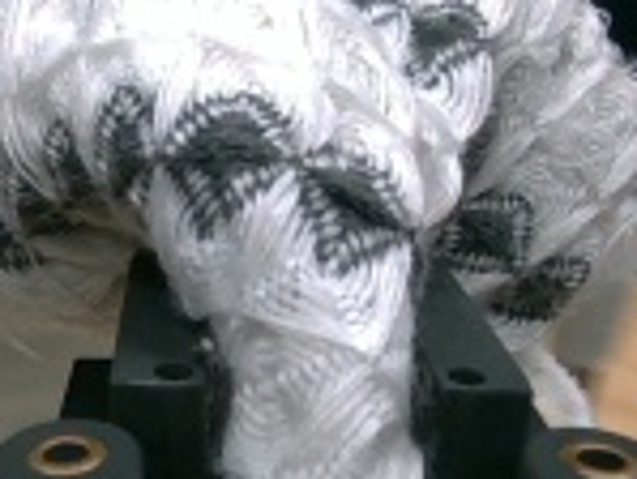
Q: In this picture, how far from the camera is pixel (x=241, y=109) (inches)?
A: 3.4
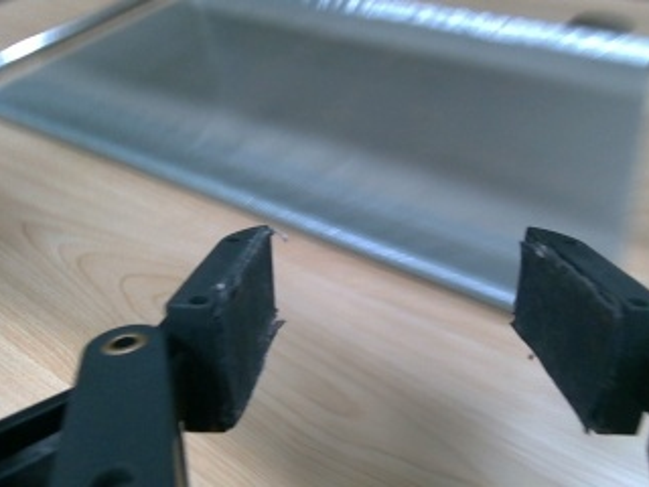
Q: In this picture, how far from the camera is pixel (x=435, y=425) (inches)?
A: 5.9
